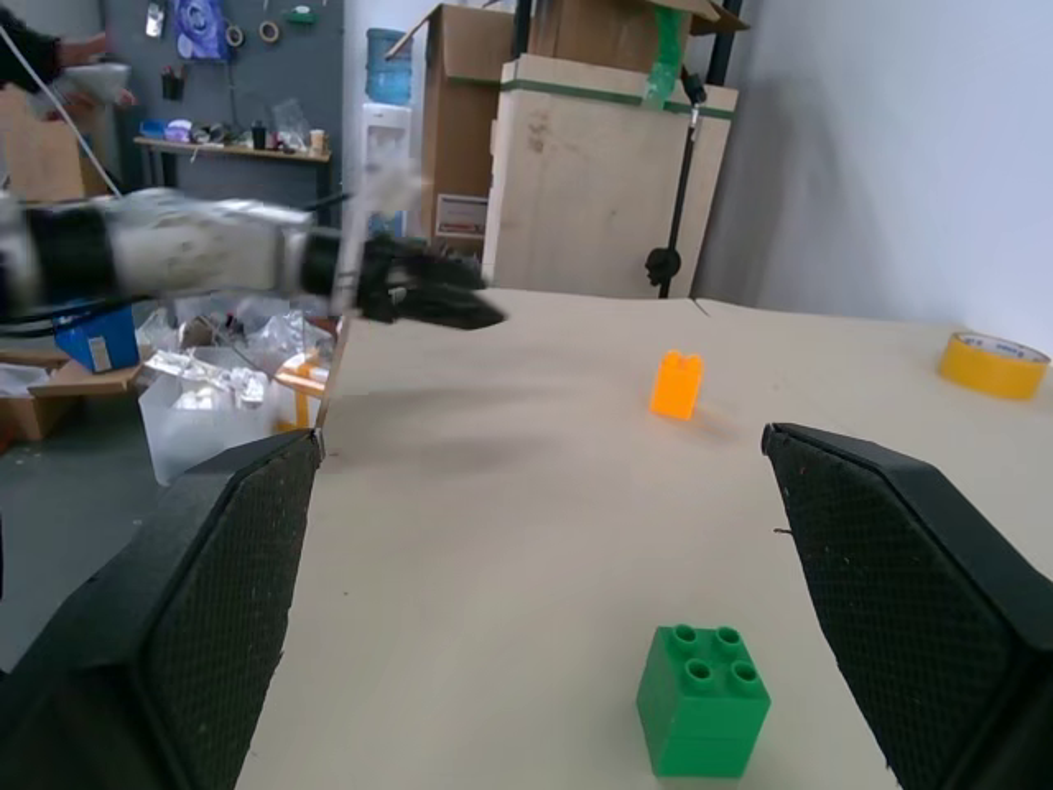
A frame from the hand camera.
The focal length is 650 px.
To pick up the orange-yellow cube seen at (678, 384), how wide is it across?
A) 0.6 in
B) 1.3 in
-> B
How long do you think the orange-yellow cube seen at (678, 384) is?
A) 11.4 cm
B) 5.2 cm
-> B
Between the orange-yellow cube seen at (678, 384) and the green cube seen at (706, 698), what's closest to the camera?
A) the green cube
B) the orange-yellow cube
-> A
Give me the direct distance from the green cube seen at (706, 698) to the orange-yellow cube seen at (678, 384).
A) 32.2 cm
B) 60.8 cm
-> A
